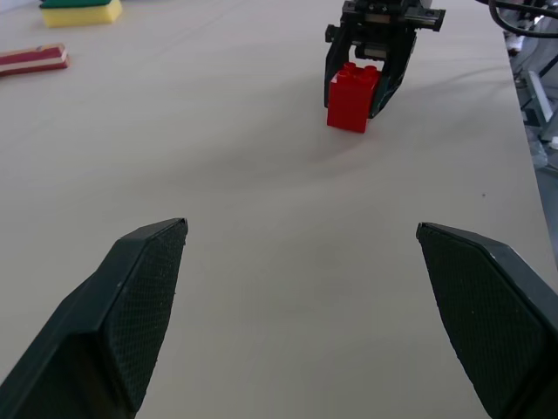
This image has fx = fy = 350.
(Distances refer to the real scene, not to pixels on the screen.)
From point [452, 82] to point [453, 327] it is 0.340 meters.
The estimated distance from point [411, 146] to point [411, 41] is 0.085 meters.
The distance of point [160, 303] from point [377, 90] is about 0.254 meters.
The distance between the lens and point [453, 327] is 0.081 meters.
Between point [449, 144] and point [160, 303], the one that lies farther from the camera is point [449, 144].
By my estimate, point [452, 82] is 0.349 meters from the camera.
